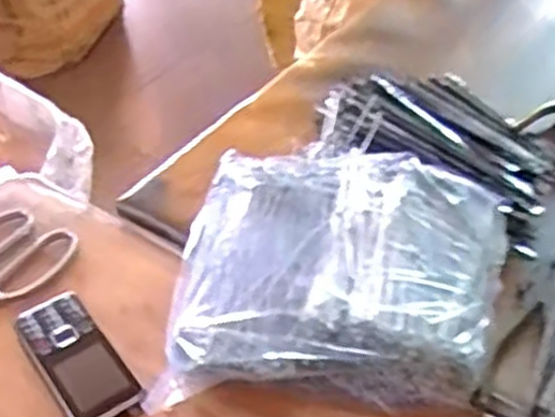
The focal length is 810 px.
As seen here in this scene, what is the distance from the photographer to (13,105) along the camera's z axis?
895mm

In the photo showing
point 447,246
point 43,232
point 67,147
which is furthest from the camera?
point 67,147

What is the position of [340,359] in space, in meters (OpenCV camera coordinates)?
(0.041, 0.097, 0.524)

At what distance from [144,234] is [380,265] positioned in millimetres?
232

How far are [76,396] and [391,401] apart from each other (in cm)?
21.6

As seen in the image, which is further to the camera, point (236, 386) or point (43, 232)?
point (43, 232)

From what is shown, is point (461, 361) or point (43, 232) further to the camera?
point (43, 232)

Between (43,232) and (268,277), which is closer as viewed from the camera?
(268,277)

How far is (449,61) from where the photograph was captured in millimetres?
858

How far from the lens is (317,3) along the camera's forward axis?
4.606 ft

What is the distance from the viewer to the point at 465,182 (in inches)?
25.23

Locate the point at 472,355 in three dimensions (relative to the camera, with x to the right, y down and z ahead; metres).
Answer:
(0.128, 0.096, 0.528)

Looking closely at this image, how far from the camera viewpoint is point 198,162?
0.75 m

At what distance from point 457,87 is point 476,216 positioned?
0.734ft

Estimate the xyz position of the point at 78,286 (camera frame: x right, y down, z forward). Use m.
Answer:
(-0.158, 0.062, 0.651)

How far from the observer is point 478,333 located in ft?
1.79

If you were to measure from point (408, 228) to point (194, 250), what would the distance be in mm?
167

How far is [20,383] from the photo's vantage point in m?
0.58

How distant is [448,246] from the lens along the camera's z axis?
1.883ft

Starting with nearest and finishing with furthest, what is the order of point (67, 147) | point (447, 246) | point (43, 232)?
point (447, 246), point (43, 232), point (67, 147)

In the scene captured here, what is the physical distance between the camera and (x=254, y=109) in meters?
0.81

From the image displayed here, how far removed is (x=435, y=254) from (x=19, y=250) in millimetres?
345

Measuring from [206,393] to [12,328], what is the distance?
0.531ft
